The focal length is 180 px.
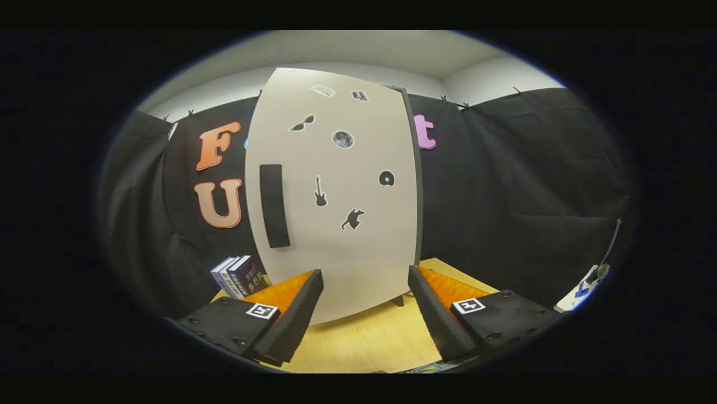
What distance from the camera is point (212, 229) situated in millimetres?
680

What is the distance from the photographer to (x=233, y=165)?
2.252 ft

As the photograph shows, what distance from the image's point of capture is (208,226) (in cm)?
67.3

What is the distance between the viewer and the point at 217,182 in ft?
2.194

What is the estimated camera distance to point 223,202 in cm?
68.4

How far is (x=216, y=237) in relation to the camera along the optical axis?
2.256 feet

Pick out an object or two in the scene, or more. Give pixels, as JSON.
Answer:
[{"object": "cabinet door", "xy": [347, 224]}, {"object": "counter", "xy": [370, 342]}]
